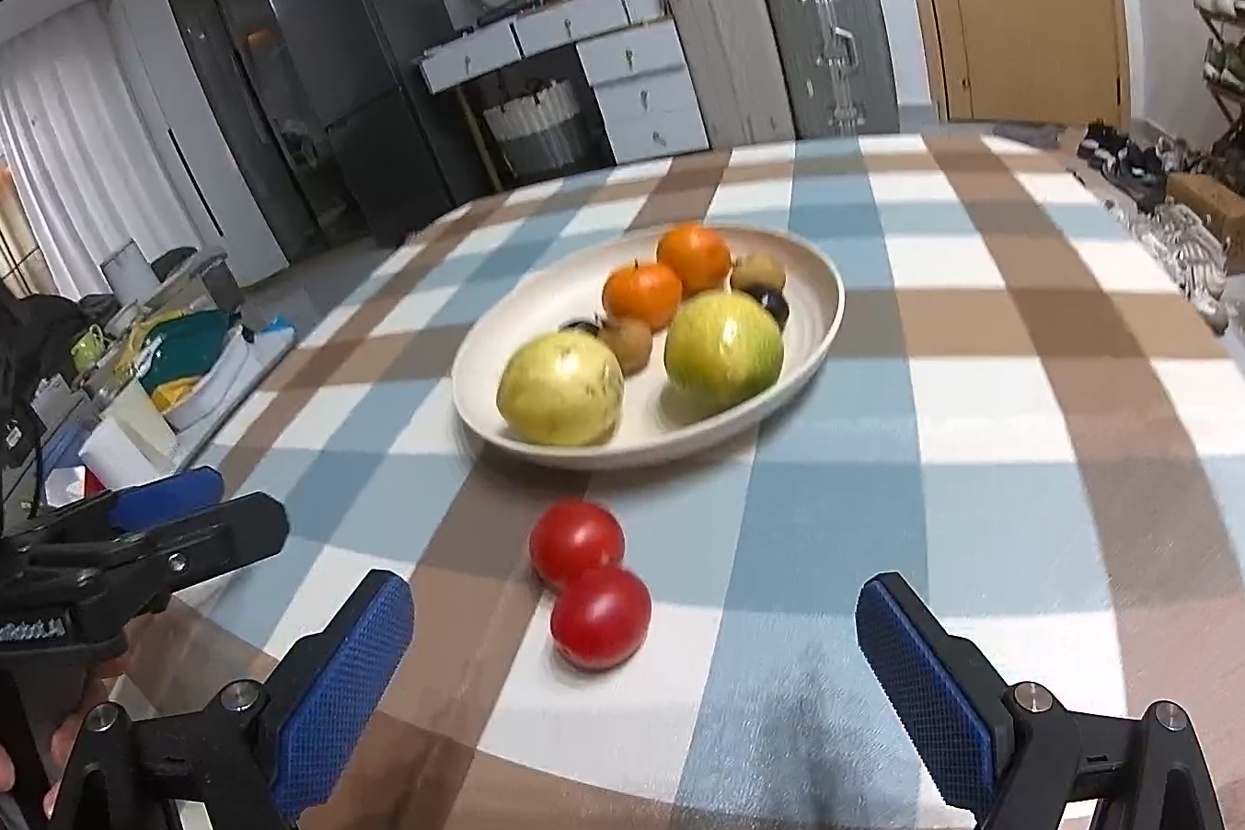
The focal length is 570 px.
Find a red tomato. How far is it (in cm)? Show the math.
Position in the image: (599, 620)
Edges: (568, 584), (635, 651)
Apparent size = √((635 − 568)² + (651 − 584)²) = 95 px
Actual size ≈ 2.8 cm
Distance = focal length × actual size ÷ apparent size = 570 × 2.8 ÷ 95 = 16.8 cm
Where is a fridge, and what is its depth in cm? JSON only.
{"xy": [359, 9], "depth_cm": 153.8}
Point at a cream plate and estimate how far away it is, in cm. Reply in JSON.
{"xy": [655, 399], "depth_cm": 25.5}
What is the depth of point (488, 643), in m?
0.186
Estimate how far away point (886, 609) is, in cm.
9.6
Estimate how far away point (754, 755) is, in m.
0.135
